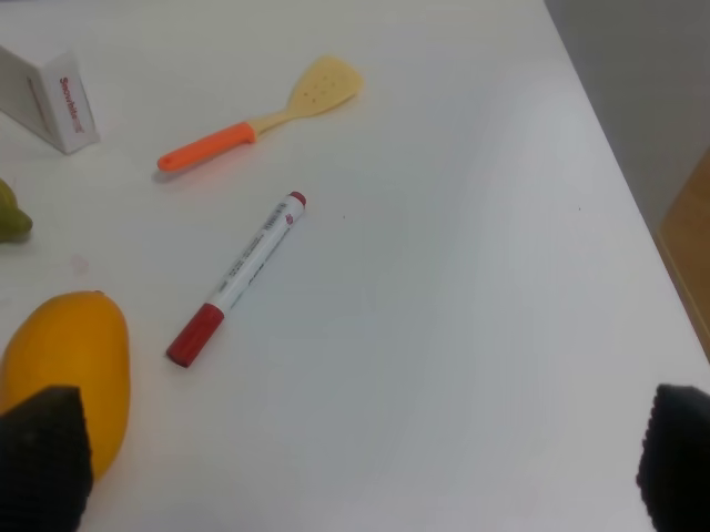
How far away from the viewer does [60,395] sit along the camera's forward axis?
0.11 meters

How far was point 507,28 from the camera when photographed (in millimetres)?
634

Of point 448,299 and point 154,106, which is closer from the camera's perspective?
point 448,299

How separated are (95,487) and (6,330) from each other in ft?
0.38

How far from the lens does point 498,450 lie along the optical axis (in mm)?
371

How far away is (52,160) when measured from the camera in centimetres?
49.1

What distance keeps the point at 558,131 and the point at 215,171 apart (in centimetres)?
27.2

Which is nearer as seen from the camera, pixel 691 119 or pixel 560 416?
pixel 560 416

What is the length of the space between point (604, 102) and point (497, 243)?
51.8 centimetres

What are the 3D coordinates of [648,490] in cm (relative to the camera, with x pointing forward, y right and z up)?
(12.1, 5.2, -4.0)

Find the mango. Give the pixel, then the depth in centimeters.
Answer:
(61, 367), 33.2 centimeters

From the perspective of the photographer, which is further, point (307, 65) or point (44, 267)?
point (307, 65)

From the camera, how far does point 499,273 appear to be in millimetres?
449

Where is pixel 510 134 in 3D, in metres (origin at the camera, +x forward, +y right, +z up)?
(0.538, 0.122, 0.105)

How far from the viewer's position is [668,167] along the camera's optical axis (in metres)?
1.04

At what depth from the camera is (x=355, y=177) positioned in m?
0.50

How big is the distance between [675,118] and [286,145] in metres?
0.66

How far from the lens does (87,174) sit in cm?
48.3
